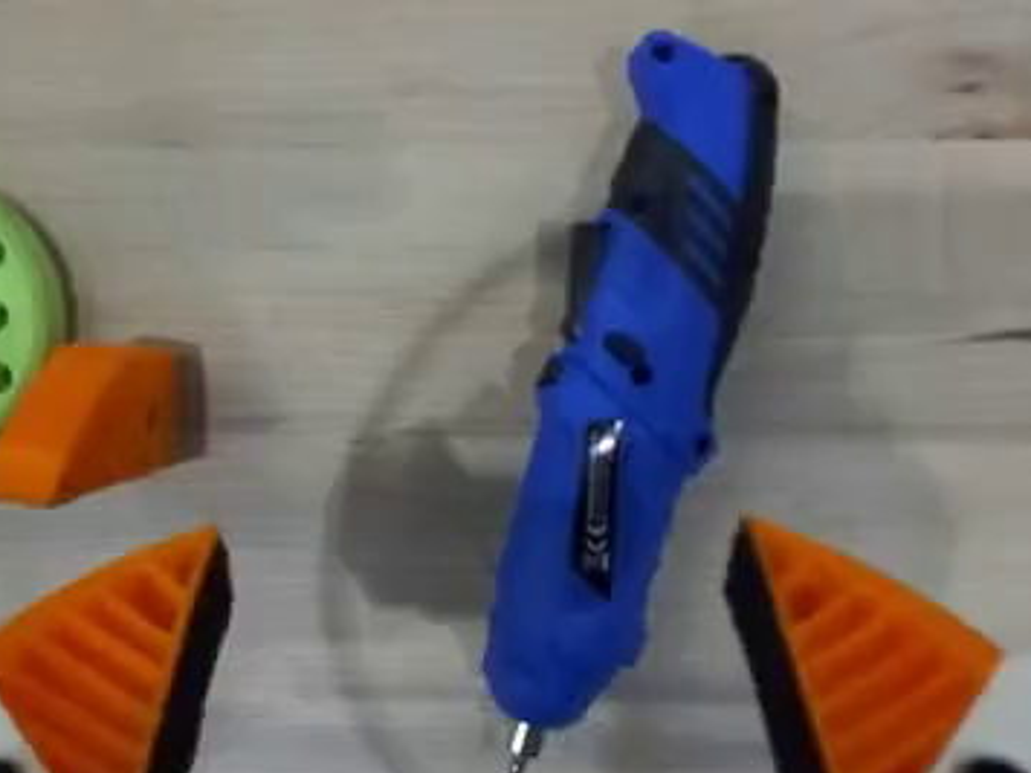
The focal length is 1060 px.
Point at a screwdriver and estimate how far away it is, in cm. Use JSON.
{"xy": [632, 403], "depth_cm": 30.0}
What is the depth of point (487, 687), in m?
0.36
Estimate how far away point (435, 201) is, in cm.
33.5
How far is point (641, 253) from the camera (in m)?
0.30
